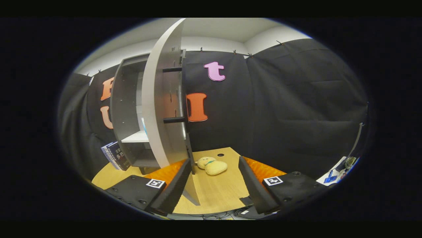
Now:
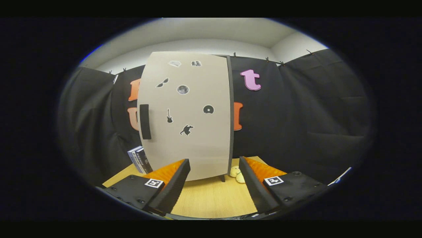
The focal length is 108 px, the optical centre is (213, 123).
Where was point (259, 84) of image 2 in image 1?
[223, 74]
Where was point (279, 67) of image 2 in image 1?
[247, 58]
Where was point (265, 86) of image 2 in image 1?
[229, 76]
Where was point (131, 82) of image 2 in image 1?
[103, 82]
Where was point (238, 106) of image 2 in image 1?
[202, 97]
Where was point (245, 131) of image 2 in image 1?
[210, 121]
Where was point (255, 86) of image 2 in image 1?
[218, 77]
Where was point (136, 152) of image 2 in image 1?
[107, 147]
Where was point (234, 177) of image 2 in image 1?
[203, 168]
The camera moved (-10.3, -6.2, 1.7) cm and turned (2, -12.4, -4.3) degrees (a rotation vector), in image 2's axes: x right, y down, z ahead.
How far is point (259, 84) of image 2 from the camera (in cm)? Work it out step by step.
In image 1: (223, 74)
Lens distortion: too large to triangulate
Depth ≈ 93.0 cm
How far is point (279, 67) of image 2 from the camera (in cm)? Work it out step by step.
In image 1: (247, 58)
Lens distortion: too large to triangulate
Depth ≈ 96.0 cm
